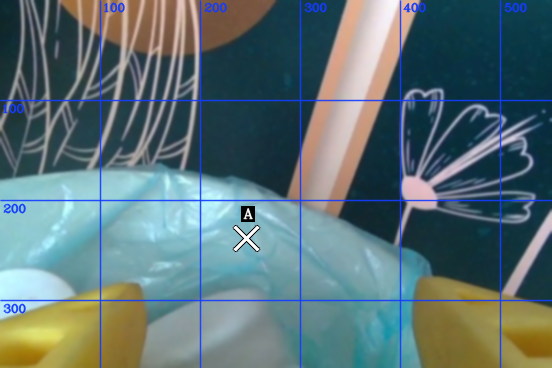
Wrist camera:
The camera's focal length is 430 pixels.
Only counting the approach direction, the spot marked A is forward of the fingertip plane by 0.099 m.
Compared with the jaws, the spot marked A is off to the left.
